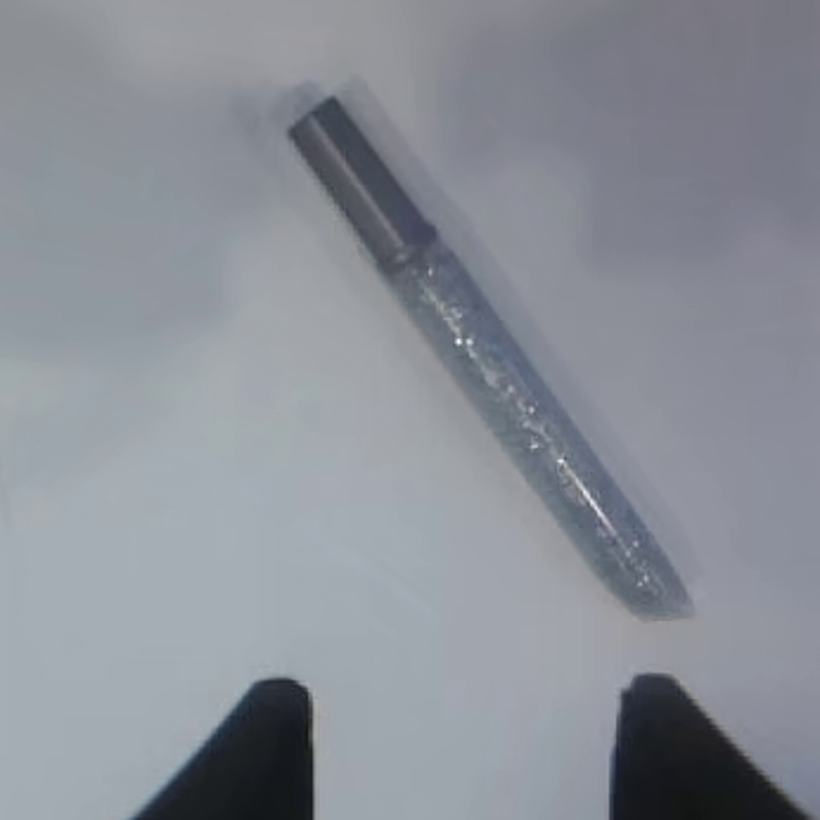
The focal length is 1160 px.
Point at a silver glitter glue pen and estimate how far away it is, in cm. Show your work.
Position in the image: (430, 278)
Edges: (310, 114), (670, 617)
Apparent size = sqrt((670 - 310)^2 + (617 - 114)^2) = 619 px
Real size: about 12.8 cm
Depth = focal length * real size / apparent size = 1160 * 12.8 / 619 = 24.0 cm
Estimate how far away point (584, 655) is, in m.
0.262
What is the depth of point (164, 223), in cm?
22.5
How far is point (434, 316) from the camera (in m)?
0.229
